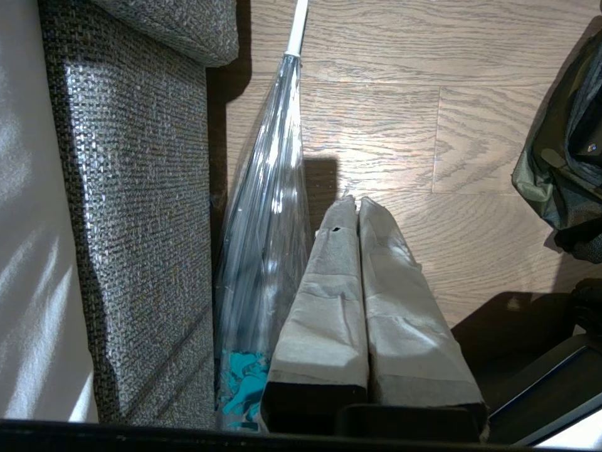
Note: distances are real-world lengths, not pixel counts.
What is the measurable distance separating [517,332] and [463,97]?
12.88 inches

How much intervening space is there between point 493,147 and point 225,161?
1.137 feet

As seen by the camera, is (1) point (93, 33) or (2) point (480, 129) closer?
(1) point (93, 33)

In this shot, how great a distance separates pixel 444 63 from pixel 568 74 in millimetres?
143

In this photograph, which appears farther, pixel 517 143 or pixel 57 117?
pixel 517 143

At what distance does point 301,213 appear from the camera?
503mm

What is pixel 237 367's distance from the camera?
0.50 meters

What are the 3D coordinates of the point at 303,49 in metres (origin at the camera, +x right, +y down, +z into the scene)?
(0.002, -0.220, 0.507)

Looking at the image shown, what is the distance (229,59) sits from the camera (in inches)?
15.15

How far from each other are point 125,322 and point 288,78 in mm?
345

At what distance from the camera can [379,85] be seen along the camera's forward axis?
1.661 ft

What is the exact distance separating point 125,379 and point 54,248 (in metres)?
0.11

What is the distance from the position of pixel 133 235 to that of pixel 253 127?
0.30 m

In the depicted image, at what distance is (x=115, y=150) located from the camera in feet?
0.79

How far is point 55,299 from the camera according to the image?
0.20 meters

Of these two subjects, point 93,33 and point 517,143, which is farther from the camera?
point 517,143

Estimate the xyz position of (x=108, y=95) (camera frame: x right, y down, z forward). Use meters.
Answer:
(-0.108, -0.073, 0.231)

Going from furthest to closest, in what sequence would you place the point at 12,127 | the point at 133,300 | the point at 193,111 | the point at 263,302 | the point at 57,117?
the point at 263,302
the point at 193,111
the point at 133,300
the point at 57,117
the point at 12,127

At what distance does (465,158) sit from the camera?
1.686 ft

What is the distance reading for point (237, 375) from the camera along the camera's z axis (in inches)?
19.67

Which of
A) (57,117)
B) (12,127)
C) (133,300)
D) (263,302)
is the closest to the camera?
(12,127)

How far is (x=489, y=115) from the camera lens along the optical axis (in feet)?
1.65

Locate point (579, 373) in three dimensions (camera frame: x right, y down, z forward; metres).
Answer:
(0.230, 0.122, 0.322)
